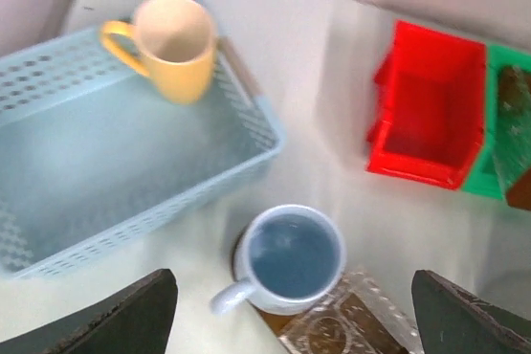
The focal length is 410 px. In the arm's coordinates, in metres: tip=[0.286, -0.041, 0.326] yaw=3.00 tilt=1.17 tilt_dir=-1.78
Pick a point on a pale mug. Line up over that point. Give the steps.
Pale mug: pixel (290, 251)
Spot straight below the gripper: (253, 331)
Gap right in the picture ≈ 0.036 m
Gap up in the picture ≈ 0.084 m
Picture right, in the arm's axes = (cos(yaw), sin(yaw)) = (cos(3.00), sin(3.00)) = (-0.990, 0.141)
Picture up, in the arm's axes = (-sin(yaw), cos(yaw)) = (-0.141, -0.990)
Move = gap right × picture right + gap up × picture up = 0.036 × (-0.990, 0.141) + 0.084 × (-0.141, -0.990) = (-0.047, -0.078) m
New position = tip + move = (0.286, -0.041) + (-0.047, -0.078) = (0.239, -0.119) m
Distance to move = √((-0.047)² + (-0.078)²) = 0.091 m
Already lined up (within 0.02 m)? 0.091 ≥ 0.02, so no
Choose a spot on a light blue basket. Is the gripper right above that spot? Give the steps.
Light blue basket: pixel (84, 158)
Spot straight below the gripper: (253, 331)
Gap right in the picture ≈ -0.198 m
Gap up in the picture ≈ 0.191 m
Picture right, in the arm's axes = (cos(yaw), sin(yaw)) = (cos(3.00), sin(3.00)) = (-0.990, 0.141)
Picture up, in the arm's axes = (-sin(yaw), cos(yaw)) = (-0.141, -0.990)
Move = gap right × picture right + gap up × picture up = -0.198 × (-0.990, 0.141) + 0.191 × (-0.141, -0.990) = (0.169, -0.217) m
New position = tip + move = (0.286, -0.041) + (0.169, -0.217) = (0.455, -0.258) m
Distance to move = √(0.169² + (-0.217)²) = 0.275 m
Lined up (within 0.02 m)? 0.275 ≥ 0.02, so no
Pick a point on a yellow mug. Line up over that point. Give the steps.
Yellow mug: pixel (171, 33)
Spot straight below the gripper: (253, 331)
Gap right in the picture ≈ -0.103 m
Gap up in the picture ≈ 0.319 m
Picture right, in the arm's axes = (cos(yaw), sin(yaw)) = (cos(3.00), sin(3.00)) = (-0.990, 0.141)
Picture up, in the arm's axes = (-sin(yaw), cos(yaw)) = (-0.141, -0.990)
Move = gap right × picture right + gap up × picture up = -0.103 × (-0.990, 0.141) + 0.319 × (-0.141, -0.990) = (0.057, -0.330) m
New position = tip + move = (0.286, -0.041) + (0.057, -0.330) = (0.343, -0.371) m
Distance to move = √(0.057² + (-0.330)²) = 0.335 m
Already lined up (within 0.02 m)? 0.335 ≥ 0.02, so no
